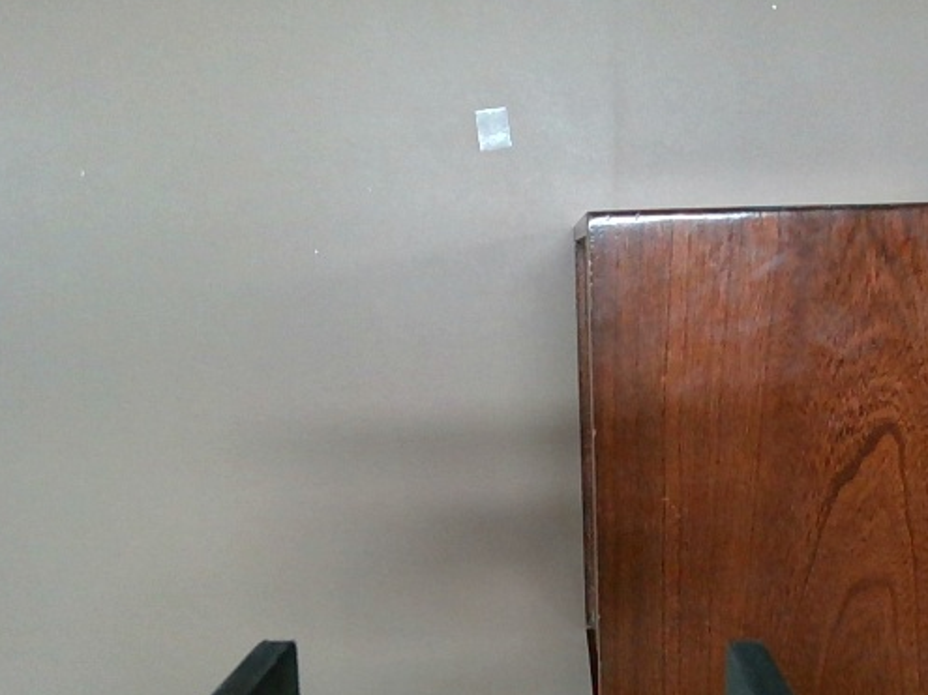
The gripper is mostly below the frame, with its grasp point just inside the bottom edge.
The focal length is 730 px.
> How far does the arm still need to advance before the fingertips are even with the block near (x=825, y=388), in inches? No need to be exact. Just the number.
9
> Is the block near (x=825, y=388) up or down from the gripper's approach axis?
up
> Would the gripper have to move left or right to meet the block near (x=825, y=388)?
right
